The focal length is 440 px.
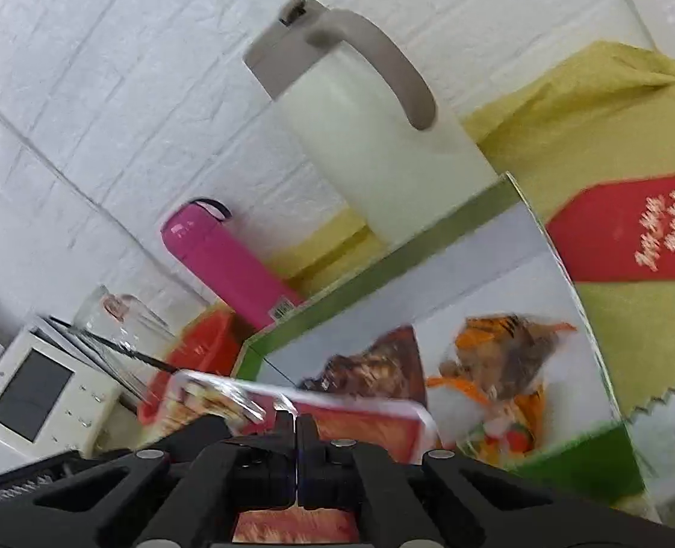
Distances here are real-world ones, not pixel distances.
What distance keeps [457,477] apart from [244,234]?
510mm

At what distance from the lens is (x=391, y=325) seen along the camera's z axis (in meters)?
0.38

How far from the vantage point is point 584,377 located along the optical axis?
0.692ft

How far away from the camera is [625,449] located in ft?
0.43

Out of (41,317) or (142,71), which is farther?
(41,317)

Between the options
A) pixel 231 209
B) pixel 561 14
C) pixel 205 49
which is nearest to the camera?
pixel 561 14

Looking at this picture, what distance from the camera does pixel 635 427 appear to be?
0.567ft

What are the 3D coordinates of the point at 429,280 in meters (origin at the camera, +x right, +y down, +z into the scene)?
(0.072, 0.005, 0.348)

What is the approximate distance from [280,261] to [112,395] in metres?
0.42

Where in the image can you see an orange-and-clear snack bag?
(503,365)

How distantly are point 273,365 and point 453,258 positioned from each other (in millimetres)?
204

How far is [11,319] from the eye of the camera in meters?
0.71

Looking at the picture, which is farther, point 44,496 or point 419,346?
point 419,346

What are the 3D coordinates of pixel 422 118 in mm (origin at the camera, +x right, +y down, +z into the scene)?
(64, -115, 316)

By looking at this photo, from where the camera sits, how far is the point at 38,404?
605 millimetres

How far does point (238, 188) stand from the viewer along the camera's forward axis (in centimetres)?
52.5

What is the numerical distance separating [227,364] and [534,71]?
48.7cm

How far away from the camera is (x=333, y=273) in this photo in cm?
54.3
